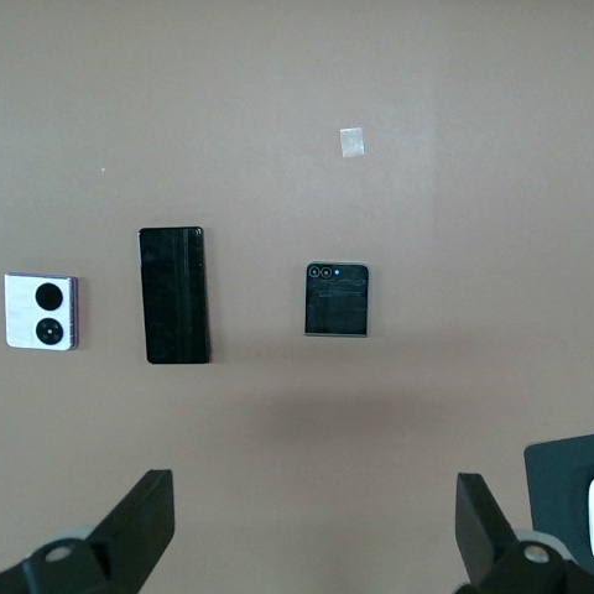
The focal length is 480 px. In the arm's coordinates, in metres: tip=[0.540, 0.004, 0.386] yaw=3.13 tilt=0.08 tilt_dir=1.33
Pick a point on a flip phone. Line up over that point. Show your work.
Flip phone: at (337, 298)
Going straight down, the gripper lands at: (343, 301)
Offset right in the image ≈ -0.007 m
Offset up in the image ≈ 0.003 m
Image right, in the arm's axes = (cos(yaw), sin(yaw)) = (cos(3.13), sin(3.13)) = (-1.000, 0.012)
Image up, in the arm's axes = (-sin(yaw), cos(yaw)) = (-0.012, -1.000)
Move = offset right · image right + offset up · image up = -0.007 · (-1.000, 0.012) + 0.003 · (-0.012, -1.000) = (0.007, -0.003) m
Target = tip + move = (0.540, 0.004) + (0.007, -0.003) = (0.547, 0.001) m
Length of the move = √(0.007² + (-0.003)²) = 0.008 m
Already lined up (within 0.02 m)? 0.008 < 0.02, so yes
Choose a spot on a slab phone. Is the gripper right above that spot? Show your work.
Slab phone: at (176, 296)
Going straight down, the gripper lands at: (343, 301)
Offset right in the image ≈ -0.191 m
Offset up in the image ≈ 0.011 m
Image right, in the arm's axes = (cos(yaw), sin(yaw)) = (cos(3.13), sin(3.13)) = (-1.000, 0.012)
Image up, in the arm's axes = (-sin(yaw), cos(yaw)) = (-0.012, -1.000)
Move = offset right · image right + offset up · image up = -0.191 · (-1.000, 0.012) + 0.011 · (-0.012, -1.000) = (0.191, -0.013) m
Target = tip + move = (0.540, 0.004) + (0.191, -0.013) = (0.731, -0.009) m
Length of the move = √(0.191² + (-0.013)²) = 0.191 m
Lined up (within 0.02 m)? 0.191 ≥ 0.02, so no
